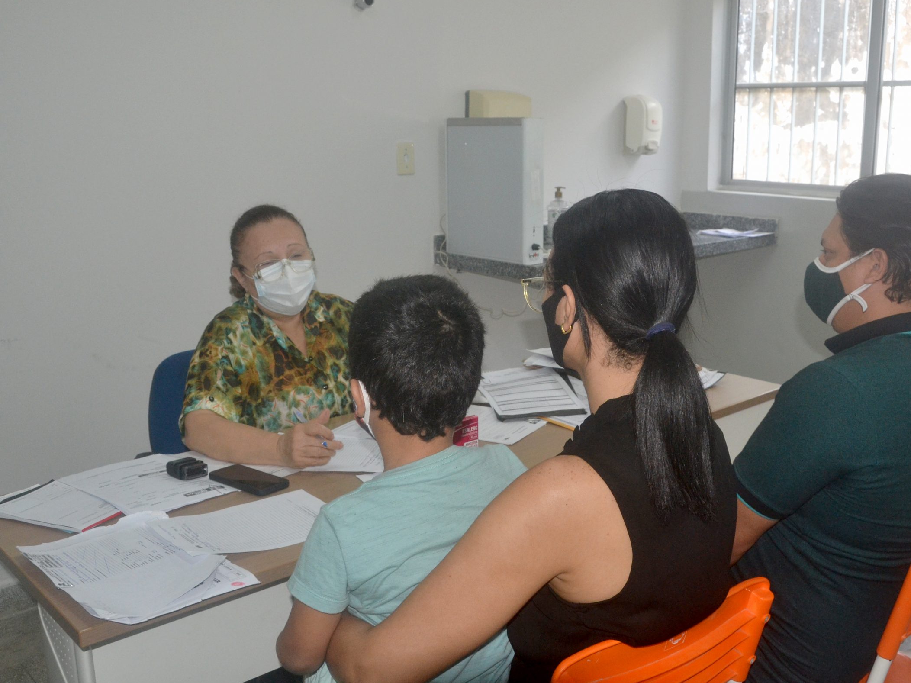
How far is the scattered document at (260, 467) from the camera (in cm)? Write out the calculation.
Opposite edges: (186, 452), (300, 470)
True size across the line of sight ≈ 23.5 cm
Size in pixels = √((300 - 186)² + (470 - 452)²) = 115 px
Focal length ≈ 850 px
Depth = focal length · true size / size in pixels = 850 · 23.5 / 115 = 173.7 cm
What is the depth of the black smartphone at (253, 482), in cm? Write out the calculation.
Opposite edges: (209, 474), (289, 484)
True size across the line of sight ≈ 15.3 cm
Size in pixels = √((289 - 209)² + (484 - 474)²) = 81 px
Depth = focal length · true size / size in pixels = 850 · 15.3 / 81 = 160.6 cm
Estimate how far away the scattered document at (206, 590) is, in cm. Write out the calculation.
Opposite edges: (99, 617), (244, 569)
True size across the line of sight ≈ 22.6 cm
Size in pixels = √((244 - 99)² + (617 - 569)²) = 153 px
Depth = focal length · true size / size in pixels = 850 · 22.6 / 153 = 125.6 cm
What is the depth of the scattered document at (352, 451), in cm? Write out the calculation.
Opposite edges: (302, 470), (381, 471)
True size across the line of sight ≈ 16.4 cm
Size in pixels = √((381 - 302)² + (471 - 470)²) = 79 px
Depth = focal length · true size / size in pixels = 850 · 16.4 / 79 = 176.5 cm
